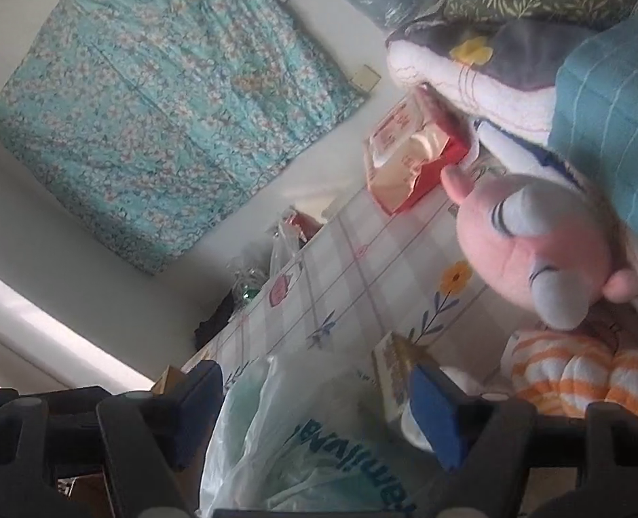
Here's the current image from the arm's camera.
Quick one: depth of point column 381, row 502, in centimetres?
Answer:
Depth: 26.0 centimetres.
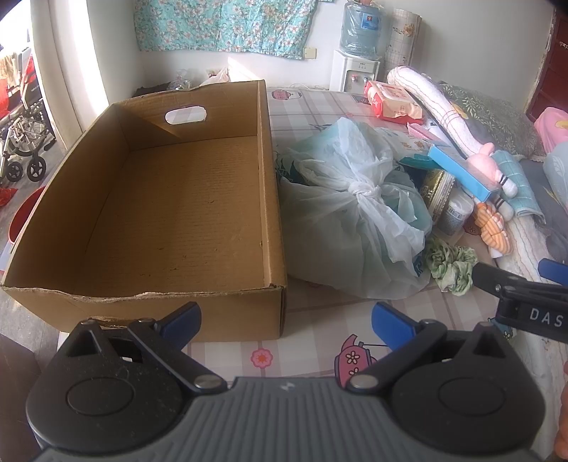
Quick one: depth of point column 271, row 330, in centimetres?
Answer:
Depth: 22.3 centimetres.
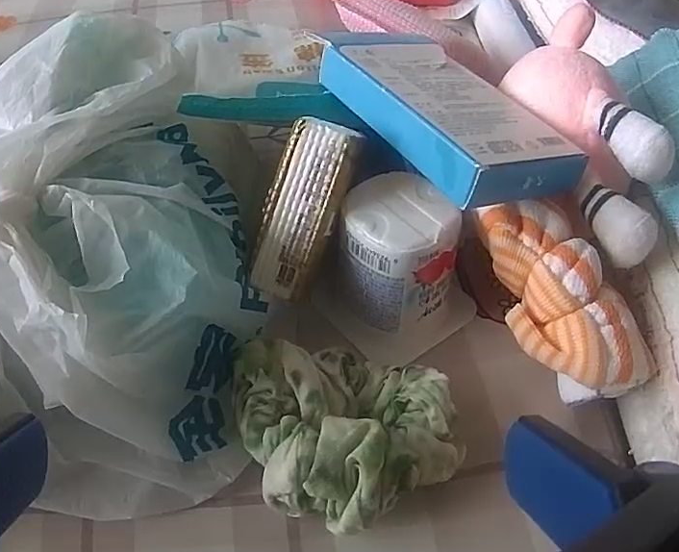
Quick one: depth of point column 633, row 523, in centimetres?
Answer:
Depth: 7.6 centimetres.
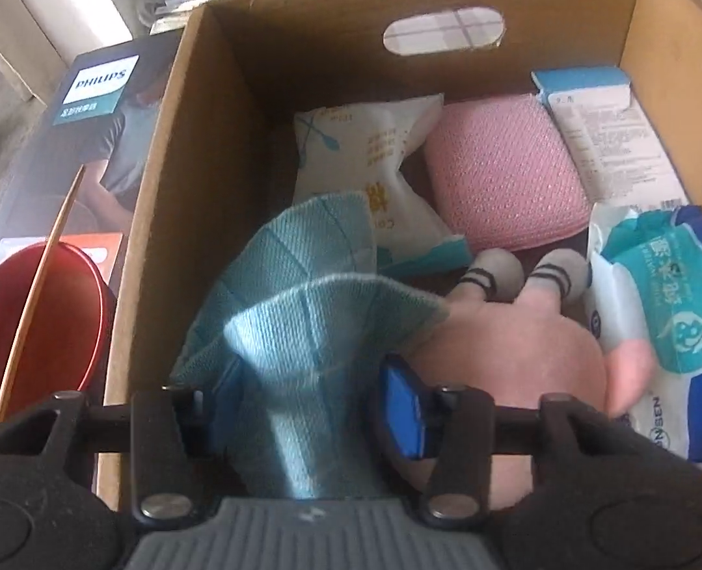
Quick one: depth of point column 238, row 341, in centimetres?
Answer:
Depth: 13.7 centimetres.
